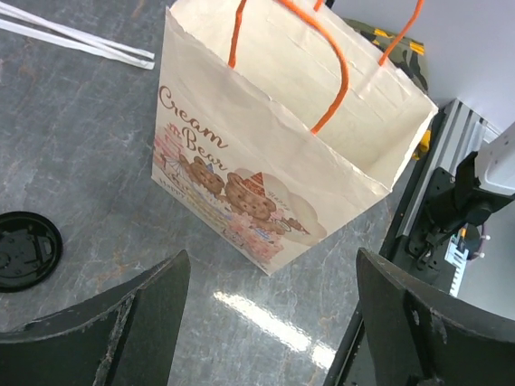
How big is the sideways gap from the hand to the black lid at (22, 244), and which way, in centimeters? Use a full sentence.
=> For the fingers to line up with the black lid at (22, 244), the hand should shift 28.5 cm to the left.
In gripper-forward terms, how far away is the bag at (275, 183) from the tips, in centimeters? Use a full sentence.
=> Measured along the approach axis, the fingertips are short of the bag at (275, 183) by 14.0 cm.
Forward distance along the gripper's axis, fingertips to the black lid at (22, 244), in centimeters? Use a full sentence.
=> The axial distance from the jaws to the black lid at (22, 244) is 14.6 cm.
